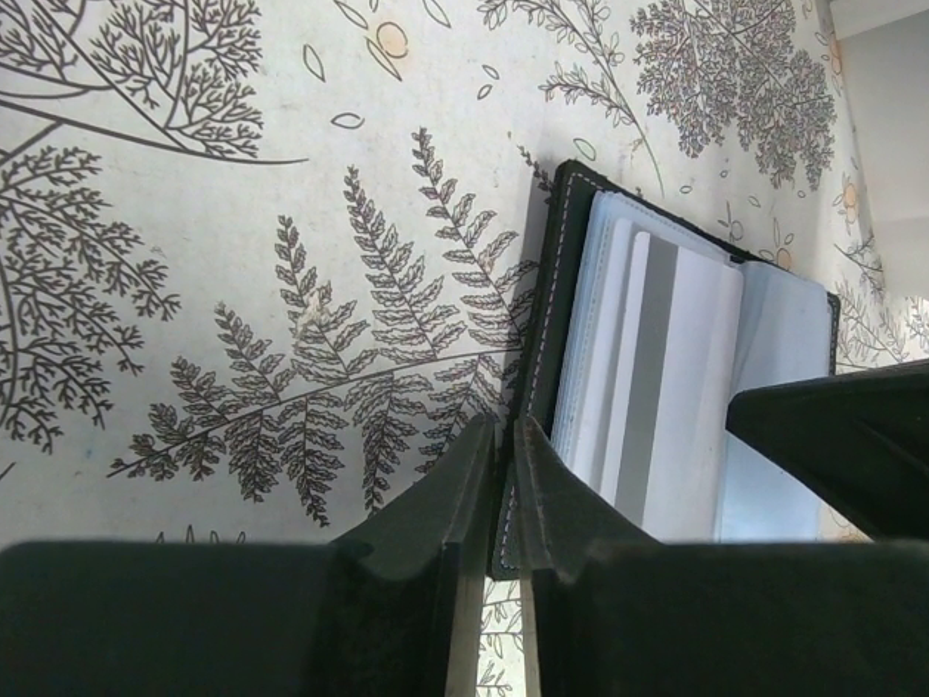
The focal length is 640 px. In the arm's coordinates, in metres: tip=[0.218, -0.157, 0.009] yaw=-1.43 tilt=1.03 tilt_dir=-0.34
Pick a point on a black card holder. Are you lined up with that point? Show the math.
Black card holder: at (578, 183)
Spot straight below the gripper: (493, 427)
Gap right in the picture ≈ 0.021 m
Gap up in the picture ≈ 0.060 m
Picture right, in the arm's axes = (cos(yaw), sin(yaw)) = (cos(-1.43), sin(-1.43)) = (0.140, -0.990)
Picture up, in the arm's axes = (-sin(yaw), cos(yaw)) = (0.990, 0.140)
Move = gap right × picture right + gap up × picture up = 0.021 × (0.140, -0.990) + 0.060 × (0.990, 0.140) = (0.062, -0.012) m
Target = tip + move = (0.218, -0.157) + (0.062, -0.012) = (0.280, -0.169) m
Distance to move = √(0.062² + (-0.012)²) = 0.063 m
Lined up (within 0.02 m)? 0.063 ≥ 0.02, so no
